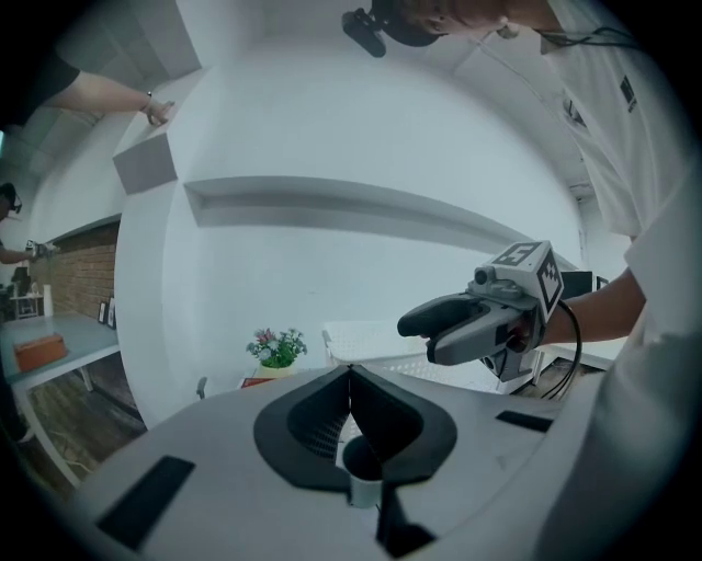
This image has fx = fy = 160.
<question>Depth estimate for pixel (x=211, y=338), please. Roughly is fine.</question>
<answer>0.65 m</answer>
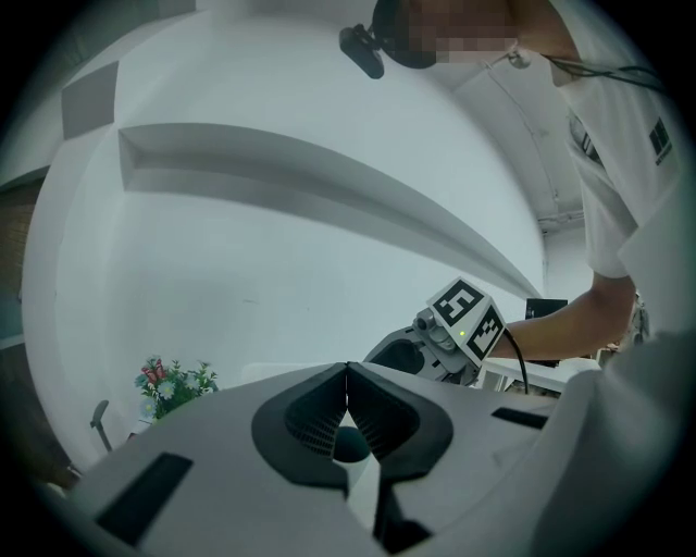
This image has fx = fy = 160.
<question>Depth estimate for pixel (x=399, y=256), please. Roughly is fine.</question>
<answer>0.67 m</answer>
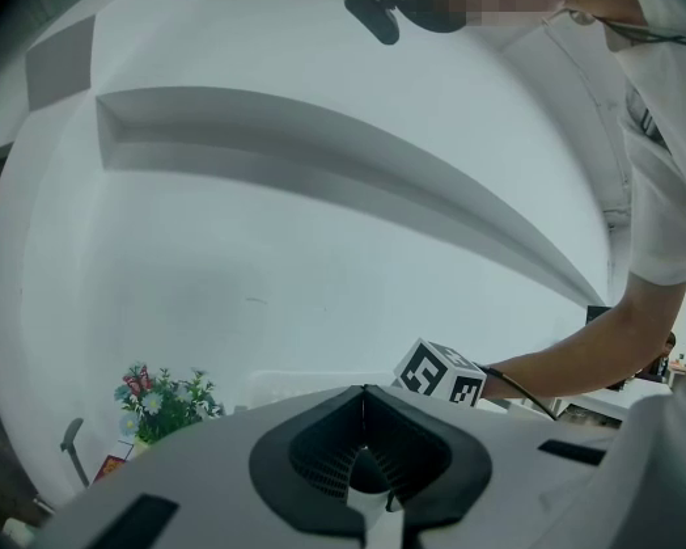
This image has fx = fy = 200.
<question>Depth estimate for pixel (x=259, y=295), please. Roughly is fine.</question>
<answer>0.49 m</answer>
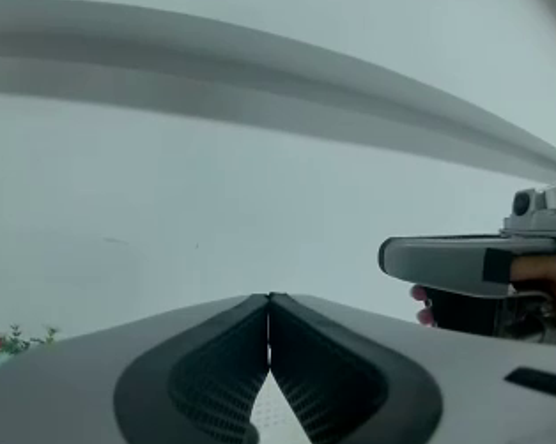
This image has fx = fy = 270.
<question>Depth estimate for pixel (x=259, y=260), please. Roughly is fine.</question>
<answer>0.66 m</answer>
